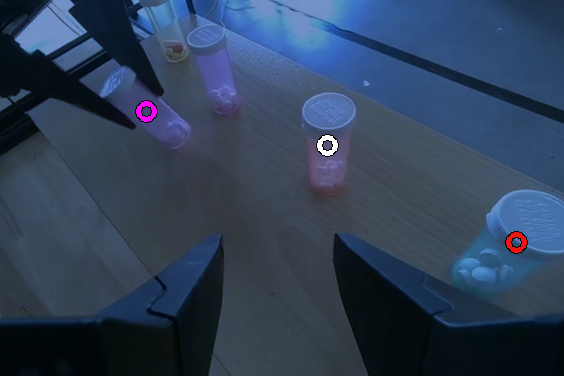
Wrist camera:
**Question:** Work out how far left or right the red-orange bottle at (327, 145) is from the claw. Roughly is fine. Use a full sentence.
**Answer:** Lining my fingers up with the red-orange bottle at (327, 145) takes a sideways move of 3 centimetres to the right.

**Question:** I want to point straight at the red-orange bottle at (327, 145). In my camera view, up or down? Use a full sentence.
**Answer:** Going by the hand-eye camera, the hand must shift toward the red-orange bottle at (327, 145) up.

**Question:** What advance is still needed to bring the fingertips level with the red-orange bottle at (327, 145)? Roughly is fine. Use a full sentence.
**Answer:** Projected onto the approach axis, the distance from the fingertips to the red-orange bottle at (327, 145) comes to 7 centimetres.

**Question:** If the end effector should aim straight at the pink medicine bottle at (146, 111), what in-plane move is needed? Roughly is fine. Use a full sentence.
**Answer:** The planar move that aligns the end effector with the pink medicine bottle at (146, 111) is 8 centimetres to the left and 2 centimetres up.

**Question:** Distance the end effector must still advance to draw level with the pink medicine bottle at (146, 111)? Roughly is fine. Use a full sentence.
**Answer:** The fingertips would draw level with the pink medicine bottle at (146, 111) after a forward move of 13 centimetres.

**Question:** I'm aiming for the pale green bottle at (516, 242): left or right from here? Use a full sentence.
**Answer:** The pale green bottle at (516, 242) lies to the gripper's right.

